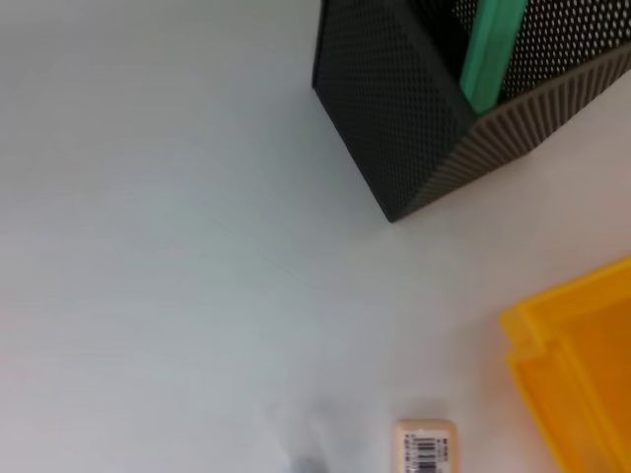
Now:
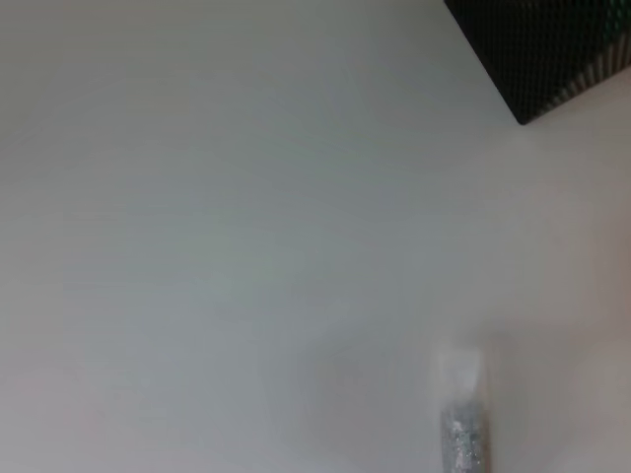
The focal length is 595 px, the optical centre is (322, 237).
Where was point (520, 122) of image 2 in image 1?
[390, 221]
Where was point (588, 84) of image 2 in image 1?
[440, 195]
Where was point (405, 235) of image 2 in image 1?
[291, 313]
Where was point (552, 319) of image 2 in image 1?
[410, 388]
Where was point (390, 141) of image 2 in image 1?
[282, 233]
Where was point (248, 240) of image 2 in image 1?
[154, 315]
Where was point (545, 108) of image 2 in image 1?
[405, 213]
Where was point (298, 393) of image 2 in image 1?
[189, 452]
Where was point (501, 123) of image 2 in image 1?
[374, 221]
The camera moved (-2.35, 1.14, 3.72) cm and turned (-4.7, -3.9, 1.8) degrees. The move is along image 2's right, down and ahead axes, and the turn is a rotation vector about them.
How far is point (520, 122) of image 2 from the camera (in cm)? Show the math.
Match in image 1: (390, 221)
Lens distortion: small
With the camera's turn undone = (390, 221) rotated by (4.7, 3.9, -1.8) degrees = (431, 169)
Disparity in x = 431 - 520 = -89 px
Pixels from centre = 431 - 322 = 109 px
Depth = (focal length * move right - pixels from centre * move ahead) / disparity = (595 * (-2.35) - 109 * 3.72) / (-89) = (-1398.25 - 405.48) / (-89) = -1803.73 / (-89) = 20.3 cm
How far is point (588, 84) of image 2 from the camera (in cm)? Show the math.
Match in image 1: (440, 195)
Lens distortion: small
With the camera's turn undone = (440, 195) rotated by (4.7, 3.9, -1.8) degrees = (482, 140)
Disparity in x = 482 - 588 = -106 px
Pixels from centre = 482 - 322 = 160 px
Depth = (focal length * move right - pixels from centre * move ahead) / disparity = (595 * (-2.35) - 160 * 3.72) / (-106) = (-1398.25 - 595.2) / (-106) = -1993.45 / (-106) = 18.8 cm
